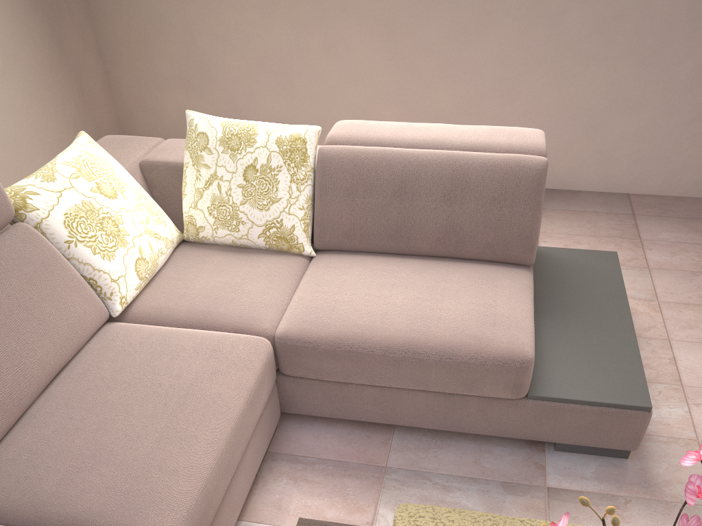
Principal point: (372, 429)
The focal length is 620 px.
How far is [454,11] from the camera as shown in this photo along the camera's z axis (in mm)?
3074

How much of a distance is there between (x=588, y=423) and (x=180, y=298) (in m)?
1.35

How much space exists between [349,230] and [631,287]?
1371 mm

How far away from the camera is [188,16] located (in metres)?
3.30

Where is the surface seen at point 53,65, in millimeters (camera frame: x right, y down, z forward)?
(-1612, -1839, 3140)

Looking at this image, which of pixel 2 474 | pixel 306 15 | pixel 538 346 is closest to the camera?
pixel 2 474

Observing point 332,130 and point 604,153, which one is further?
point 604,153

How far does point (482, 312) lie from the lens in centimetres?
192

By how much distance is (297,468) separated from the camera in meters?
1.99

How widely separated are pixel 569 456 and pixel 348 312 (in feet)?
2.78

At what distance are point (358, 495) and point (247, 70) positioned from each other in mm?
2738

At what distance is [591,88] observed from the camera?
3191 mm

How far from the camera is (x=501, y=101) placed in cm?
331

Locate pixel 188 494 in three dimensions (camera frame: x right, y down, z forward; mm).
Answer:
(-423, 150, 1430)

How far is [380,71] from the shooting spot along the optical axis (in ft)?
10.9

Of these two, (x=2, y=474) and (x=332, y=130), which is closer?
(x=2, y=474)

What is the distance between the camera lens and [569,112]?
10.8 ft

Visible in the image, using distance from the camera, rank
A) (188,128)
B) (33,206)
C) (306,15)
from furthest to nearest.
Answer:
(306,15) > (188,128) > (33,206)

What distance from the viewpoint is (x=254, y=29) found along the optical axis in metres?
3.29

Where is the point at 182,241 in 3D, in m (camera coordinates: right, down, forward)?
(-0.70, -0.70, 2.30)

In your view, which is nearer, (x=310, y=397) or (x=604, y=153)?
(x=310, y=397)

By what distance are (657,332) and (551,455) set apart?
89 centimetres

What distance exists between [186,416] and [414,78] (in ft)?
8.57
